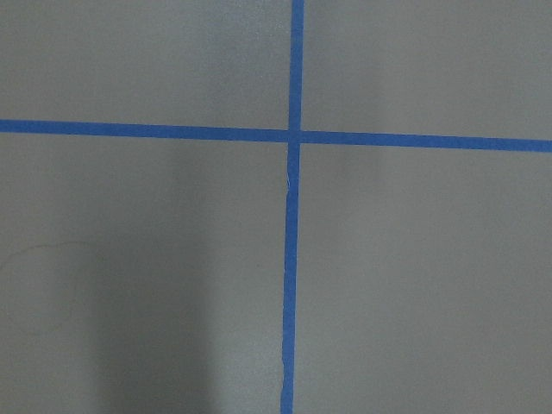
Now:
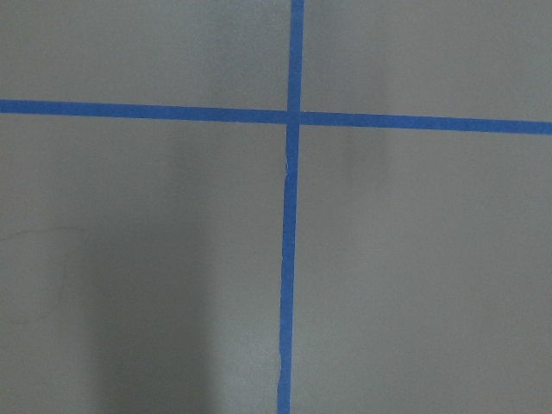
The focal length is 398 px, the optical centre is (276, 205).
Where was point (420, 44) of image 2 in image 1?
[414, 66]
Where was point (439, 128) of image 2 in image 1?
[433, 145]
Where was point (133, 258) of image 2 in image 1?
[141, 272]
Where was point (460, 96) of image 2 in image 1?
[452, 115]
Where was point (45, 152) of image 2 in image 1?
[56, 170]
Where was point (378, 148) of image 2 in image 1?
[375, 165]
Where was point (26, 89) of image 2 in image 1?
[38, 110]
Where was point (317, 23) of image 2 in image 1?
[316, 47]
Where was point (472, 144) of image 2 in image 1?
[464, 161]
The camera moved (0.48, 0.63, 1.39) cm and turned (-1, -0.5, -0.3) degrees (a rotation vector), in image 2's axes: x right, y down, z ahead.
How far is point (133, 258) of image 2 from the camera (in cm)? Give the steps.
Match in image 1: (141, 272)
Lens distortion: small
Corrected for the turn = (141, 272) rotated by (1, 0.5, 0.3) degrees = (145, 264)
Disparity in x = 145 - 133 = 12 px
Pixels from centre = 145 - 276 = -131 px
Depth = (focal length * move right - pixels from centre * move ahead) / disparity = (398 * 0.48 - (-131) * 1.39) / 12 = (191.04 - (-182.09)) / 12 = 373.13 / 12 = 31.1 cm
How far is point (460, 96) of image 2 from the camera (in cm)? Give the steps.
Match in image 1: (452, 115)
Lens distortion: small
Corrected for the turn = (452, 115) rotated by (1, 0.5, 0.3) degrees = (457, 108)
Disparity in y = 108 - 96 = 12 px
Pixels from centre = 108 - 205 = -97 px
Depth = (focal length * move down - pixels from centre * move ahead) / disparity = (398 * 0.63 - (-97) * 1.39) / 12 = (250.74 - (-134.83)) / 12 = 385.57 / 12 = 32.1 cm
